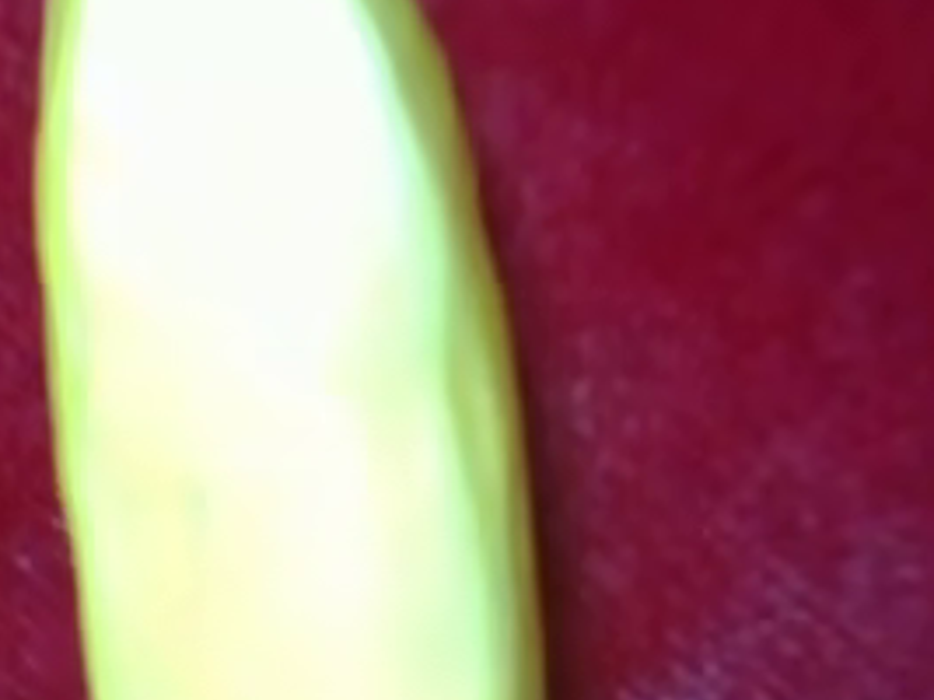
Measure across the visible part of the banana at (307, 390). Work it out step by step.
Real size ≈ 3.3 cm
Edges: (54, 415), (514, 370)
Size in pixels = √((514 - 54)² + (415 - 370)²) = 462 px
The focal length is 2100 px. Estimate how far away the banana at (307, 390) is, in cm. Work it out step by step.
Depth = focal length × real size / size in pixels = 2100 × 3.3 / 462 = 15.0 cm
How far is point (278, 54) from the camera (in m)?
0.144
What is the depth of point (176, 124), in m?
0.143
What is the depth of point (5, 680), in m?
0.179
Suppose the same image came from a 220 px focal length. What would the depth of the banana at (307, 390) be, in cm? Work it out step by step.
Depth = focal length × real size / size in pixels = 220 × 3.3 / 462 = 1.6 cm
